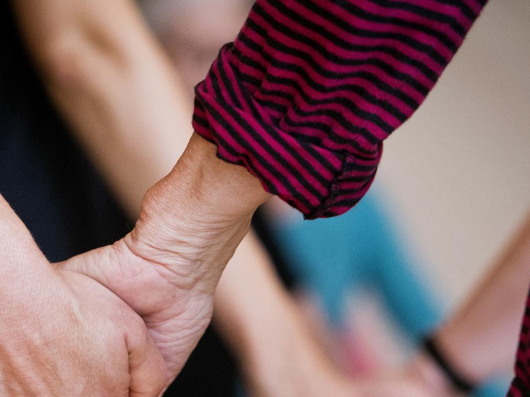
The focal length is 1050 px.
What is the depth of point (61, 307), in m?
0.614
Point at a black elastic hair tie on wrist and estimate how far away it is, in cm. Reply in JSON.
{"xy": [447, 367], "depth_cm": 89.5}
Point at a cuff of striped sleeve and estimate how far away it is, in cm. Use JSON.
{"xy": [278, 146], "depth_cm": 54.5}
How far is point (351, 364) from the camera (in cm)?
90.7
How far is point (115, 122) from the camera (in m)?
0.750
